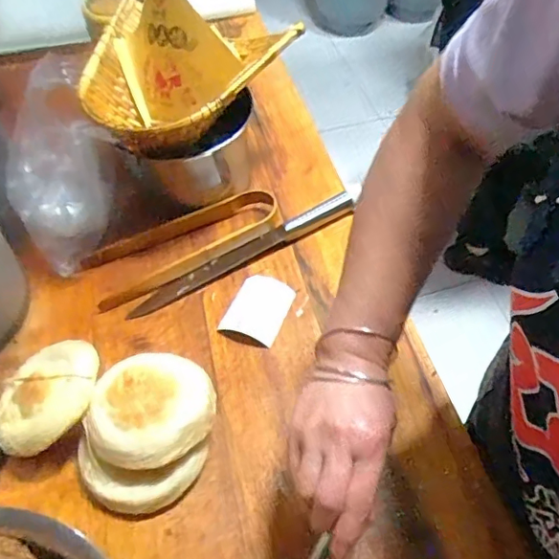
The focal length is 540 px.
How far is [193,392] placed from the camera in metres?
0.504

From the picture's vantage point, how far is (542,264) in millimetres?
249

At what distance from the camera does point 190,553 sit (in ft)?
1.542

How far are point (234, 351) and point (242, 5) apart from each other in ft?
2.952

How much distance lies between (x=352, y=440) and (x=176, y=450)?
7.27 inches

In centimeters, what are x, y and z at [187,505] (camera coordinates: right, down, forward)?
(-8.4, 21.0, 49.7)

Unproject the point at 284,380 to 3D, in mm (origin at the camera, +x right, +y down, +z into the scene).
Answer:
(7, 109, 570)

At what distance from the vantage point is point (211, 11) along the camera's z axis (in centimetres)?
116.4

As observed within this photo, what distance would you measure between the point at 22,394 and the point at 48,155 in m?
0.287

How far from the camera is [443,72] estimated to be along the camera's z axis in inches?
14.38

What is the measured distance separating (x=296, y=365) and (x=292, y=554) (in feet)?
0.613

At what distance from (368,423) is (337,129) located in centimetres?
185.4

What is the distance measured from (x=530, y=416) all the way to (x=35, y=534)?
380 mm

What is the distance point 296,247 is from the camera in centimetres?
67.1

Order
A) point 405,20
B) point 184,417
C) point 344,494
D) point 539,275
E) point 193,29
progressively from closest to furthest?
point 539,275 → point 344,494 → point 184,417 → point 193,29 → point 405,20

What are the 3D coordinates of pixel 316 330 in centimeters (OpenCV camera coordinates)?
(4.3, 5.9, 60.2)

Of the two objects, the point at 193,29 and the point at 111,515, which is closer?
the point at 111,515

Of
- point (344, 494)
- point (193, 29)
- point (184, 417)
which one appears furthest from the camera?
point (193, 29)

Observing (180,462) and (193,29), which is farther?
(193,29)

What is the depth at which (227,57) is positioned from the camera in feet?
2.124

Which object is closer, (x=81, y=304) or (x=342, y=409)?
(x=342, y=409)

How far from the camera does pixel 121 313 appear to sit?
24.91 inches

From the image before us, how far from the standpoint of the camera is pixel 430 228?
0.378 meters
